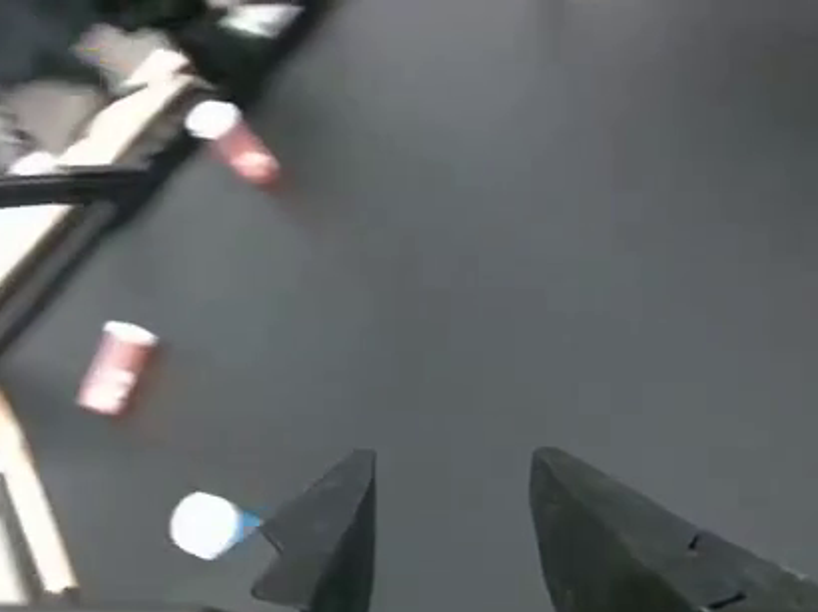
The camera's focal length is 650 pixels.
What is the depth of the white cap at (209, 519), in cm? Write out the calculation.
Actual size ≈ 2.7 cm
Edge pixels: (193, 552), (221, 497)
Size in pixels = √((221 - 193)² + (552 - 497)²) = 62 px
Distance = focal length · actual size / size in pixels = 650 · 2.7 / 62 = 28.3 cm
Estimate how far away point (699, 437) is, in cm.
27.3
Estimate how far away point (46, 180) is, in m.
0.512
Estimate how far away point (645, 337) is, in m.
0.304
